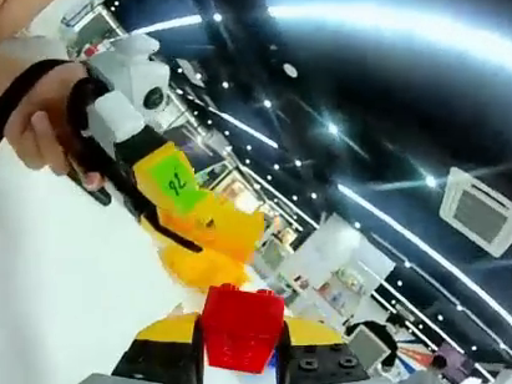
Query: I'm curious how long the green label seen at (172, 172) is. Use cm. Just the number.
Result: 2.9
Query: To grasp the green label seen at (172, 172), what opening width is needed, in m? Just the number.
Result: 0.018
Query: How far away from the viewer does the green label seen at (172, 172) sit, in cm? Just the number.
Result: 13.2
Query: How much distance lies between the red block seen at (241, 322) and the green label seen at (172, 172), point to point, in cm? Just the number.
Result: 8.0
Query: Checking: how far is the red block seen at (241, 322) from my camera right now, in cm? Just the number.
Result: 9.7
